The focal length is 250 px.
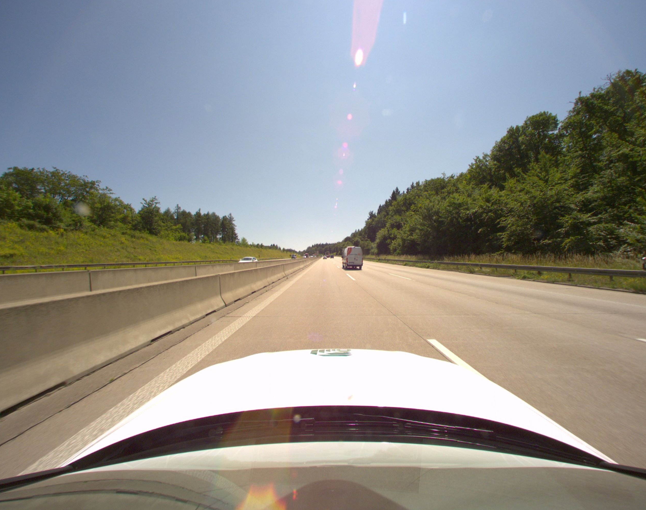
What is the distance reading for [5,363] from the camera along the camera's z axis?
256 cm

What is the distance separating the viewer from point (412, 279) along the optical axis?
1657 centimetres

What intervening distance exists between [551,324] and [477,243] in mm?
27255

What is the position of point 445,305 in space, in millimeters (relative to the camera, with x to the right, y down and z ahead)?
(3891, 1578, 7816)

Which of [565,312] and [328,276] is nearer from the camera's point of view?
[565,312]

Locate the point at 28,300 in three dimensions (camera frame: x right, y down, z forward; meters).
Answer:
(-7.16, 1.09, 6.20)

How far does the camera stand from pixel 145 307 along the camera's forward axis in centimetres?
455

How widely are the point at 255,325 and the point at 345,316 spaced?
2254mm

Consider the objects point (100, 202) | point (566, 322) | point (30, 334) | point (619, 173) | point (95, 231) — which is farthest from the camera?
point (100, 202)

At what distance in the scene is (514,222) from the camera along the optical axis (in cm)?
2337

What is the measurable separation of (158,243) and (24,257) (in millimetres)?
25701

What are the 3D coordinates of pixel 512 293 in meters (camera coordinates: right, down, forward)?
(7.79, 1.57, 10.07)

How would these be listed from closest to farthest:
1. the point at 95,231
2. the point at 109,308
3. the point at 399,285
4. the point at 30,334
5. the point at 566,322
the point at 30,334 < the point at 109,308 < the point at 566,322 < the point at 399,285 < the point at 95,231

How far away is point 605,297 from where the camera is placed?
9.01m

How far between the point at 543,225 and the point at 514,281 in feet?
41.0

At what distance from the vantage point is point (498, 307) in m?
7.43

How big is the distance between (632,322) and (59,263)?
40.9 meters

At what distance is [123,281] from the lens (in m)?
9.10

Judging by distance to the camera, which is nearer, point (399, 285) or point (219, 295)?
point (219, 295)

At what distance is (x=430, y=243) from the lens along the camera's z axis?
134 ft

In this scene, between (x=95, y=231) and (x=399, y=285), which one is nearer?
(x=399, y=285)

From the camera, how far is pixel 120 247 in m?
38.7

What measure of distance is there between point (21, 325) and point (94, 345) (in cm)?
95
